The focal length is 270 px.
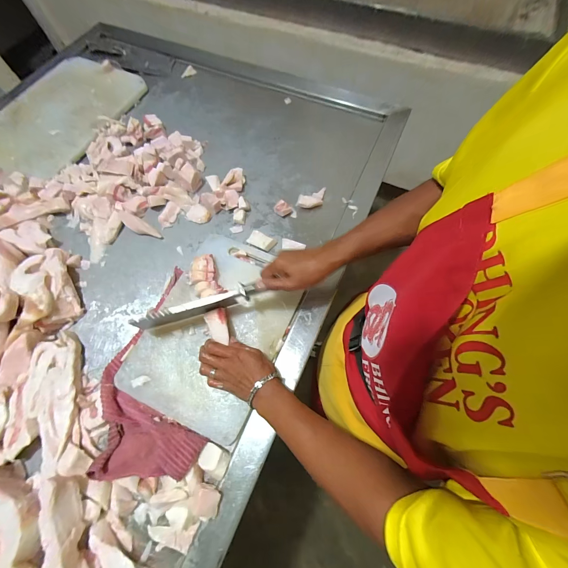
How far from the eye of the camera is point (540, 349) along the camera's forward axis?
14.8cm

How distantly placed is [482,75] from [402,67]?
0.940 ft

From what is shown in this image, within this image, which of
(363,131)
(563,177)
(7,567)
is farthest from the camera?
(363,131)

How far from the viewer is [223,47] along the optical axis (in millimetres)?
1132

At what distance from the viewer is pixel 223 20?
101.2cm

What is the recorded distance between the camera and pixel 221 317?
47.4 cm

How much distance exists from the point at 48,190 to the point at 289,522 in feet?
4.286

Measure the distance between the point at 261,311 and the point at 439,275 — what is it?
0.347 m

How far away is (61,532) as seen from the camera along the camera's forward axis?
1.160ft

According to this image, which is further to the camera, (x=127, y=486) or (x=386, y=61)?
(x=386, y=61)

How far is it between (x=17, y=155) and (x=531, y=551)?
40.59 inches

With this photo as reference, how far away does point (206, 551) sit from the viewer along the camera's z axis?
14.91 inches

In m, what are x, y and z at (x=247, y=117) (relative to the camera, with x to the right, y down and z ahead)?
(-0.100, -0.457, 0.744)

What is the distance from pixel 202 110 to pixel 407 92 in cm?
85.8

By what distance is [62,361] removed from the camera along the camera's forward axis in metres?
0.460

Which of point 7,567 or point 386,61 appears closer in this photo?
point 7,567

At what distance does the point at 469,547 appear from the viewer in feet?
0.647

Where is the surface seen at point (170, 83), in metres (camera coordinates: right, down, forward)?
(-0.316, -0.558, 0.755)

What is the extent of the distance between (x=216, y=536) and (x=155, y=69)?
1086mm

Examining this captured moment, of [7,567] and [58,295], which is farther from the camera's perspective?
[58,295]

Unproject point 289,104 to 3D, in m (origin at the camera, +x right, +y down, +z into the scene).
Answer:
(0.015, -0.495, 0.746)

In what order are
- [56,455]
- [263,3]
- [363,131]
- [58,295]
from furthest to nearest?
[263,3], [363,131], [58,295], [56,455]

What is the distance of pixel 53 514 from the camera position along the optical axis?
1.166ft
